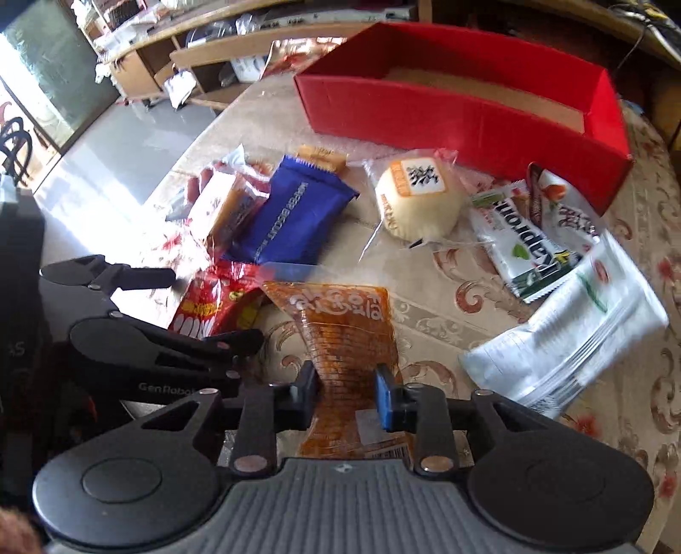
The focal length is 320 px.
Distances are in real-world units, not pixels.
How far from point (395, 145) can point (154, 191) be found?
10.94 inches

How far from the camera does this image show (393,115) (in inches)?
8.92

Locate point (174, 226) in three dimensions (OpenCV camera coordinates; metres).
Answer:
(-0.167, -0.069, 0.277)

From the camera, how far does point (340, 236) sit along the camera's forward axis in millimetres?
232

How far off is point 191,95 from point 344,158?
2.865 feet

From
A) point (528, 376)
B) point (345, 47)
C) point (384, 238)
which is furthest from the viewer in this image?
point (345, 47)

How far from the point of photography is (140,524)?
3.3 centimetres

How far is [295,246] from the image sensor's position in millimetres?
220

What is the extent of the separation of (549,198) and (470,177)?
7.1 centimetres

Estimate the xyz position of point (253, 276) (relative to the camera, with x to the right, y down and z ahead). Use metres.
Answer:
(-0.061, -0.013, 0.211)

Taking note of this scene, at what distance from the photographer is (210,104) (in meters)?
0.719

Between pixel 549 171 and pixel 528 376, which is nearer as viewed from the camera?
pixel 528 376

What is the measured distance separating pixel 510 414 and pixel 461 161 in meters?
0.220

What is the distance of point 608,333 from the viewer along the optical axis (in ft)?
0.424

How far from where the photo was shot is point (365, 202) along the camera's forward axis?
0.240 meters

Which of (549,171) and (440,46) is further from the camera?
(440,46)

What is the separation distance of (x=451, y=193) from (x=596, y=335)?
0.405ft

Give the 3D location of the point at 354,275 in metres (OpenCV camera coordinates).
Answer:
(0.008, -0.014, 0.216)

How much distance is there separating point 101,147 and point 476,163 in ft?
7.303

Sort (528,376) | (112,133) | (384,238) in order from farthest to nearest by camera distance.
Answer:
(112,133), (384,238), (528,376)

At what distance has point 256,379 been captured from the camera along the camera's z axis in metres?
0.198

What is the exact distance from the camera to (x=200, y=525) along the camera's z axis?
0.037 m

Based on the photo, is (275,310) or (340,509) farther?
(275,310)
